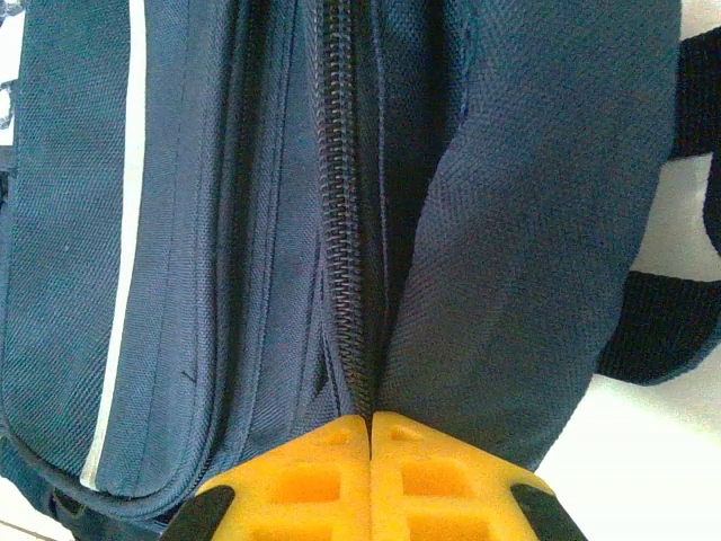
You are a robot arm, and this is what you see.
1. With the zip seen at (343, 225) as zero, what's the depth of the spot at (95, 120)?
7.9 cm.
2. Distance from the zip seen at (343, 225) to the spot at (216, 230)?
4.8 cm.
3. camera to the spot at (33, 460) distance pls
18.1 cm.
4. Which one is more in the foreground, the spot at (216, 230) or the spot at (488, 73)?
The spot at (488, 73).
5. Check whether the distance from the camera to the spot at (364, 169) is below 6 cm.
No.
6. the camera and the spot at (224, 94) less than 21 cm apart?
Yes.
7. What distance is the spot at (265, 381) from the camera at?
12.5 cm.
